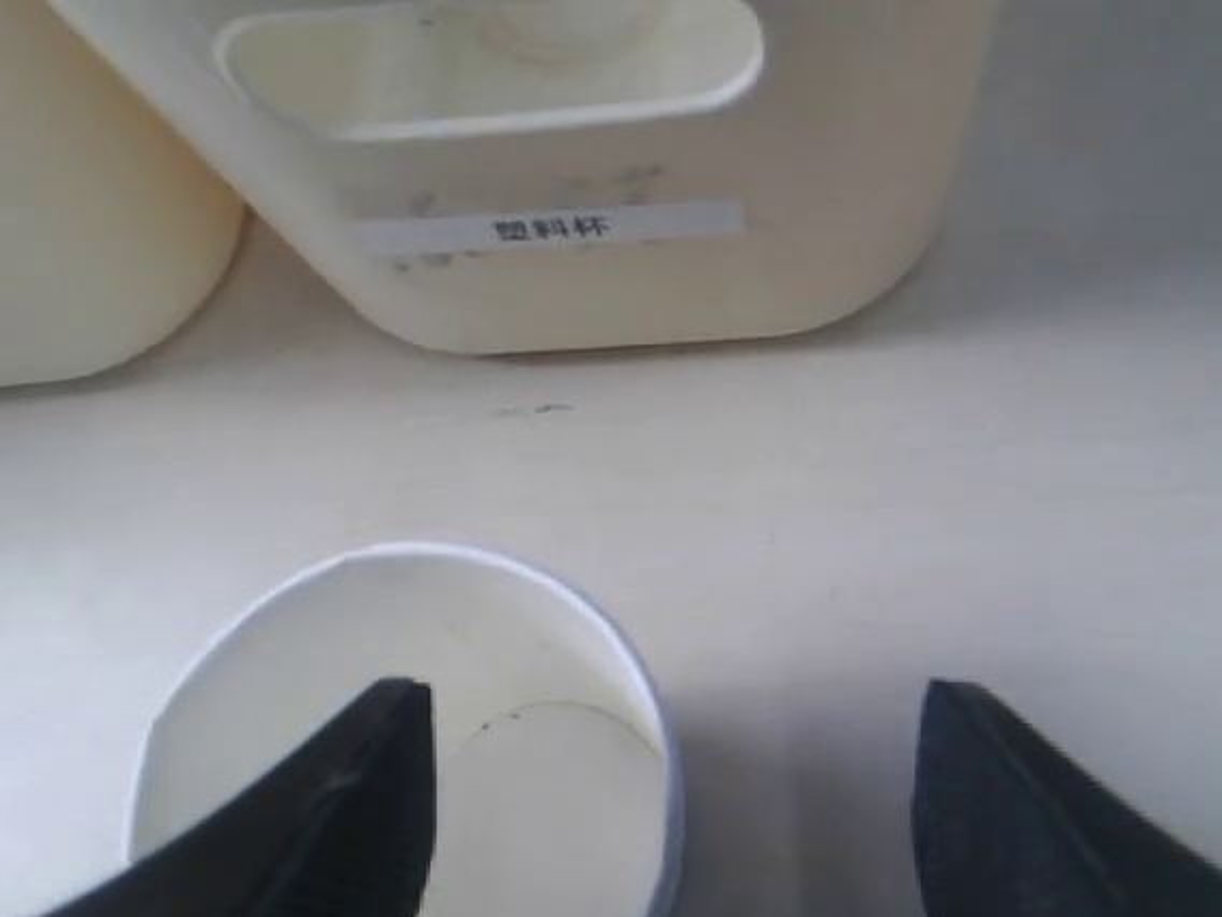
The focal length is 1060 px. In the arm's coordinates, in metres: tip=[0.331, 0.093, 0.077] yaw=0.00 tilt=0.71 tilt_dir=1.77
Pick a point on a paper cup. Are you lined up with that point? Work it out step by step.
Paper cup: pixel (547, 829)
Spot straight below the gripper: (756, 793)
Offset right in the image ≈ -0.043 m
Offset up in the image ≈ -0.007 m
Image right, in the arm's axes = (cos(yaw), sin(yaw)) = (cos(0.00), sin(0.00)) = (1.000, 0.000)
Image up, in the arm's axes = (-sin(yaw), cos(yaw)) = (0.000, 1.000)
Move = offset right × image right + offset up × image up = -0.043 × (1.000, 0.000) + (-0.007) × (0.000, 1.000) = (-0.043, -0.007) m
Goal = tip + move = (0.331, 0.093) + (-0.043, -0.007) = (0.288, 0.086) m
Distance to move = √((-0.043)² + (-0.007)²) = 0.044 m
Lined up (within 0.02 m)? 0.044 ≥ 0.02, so no
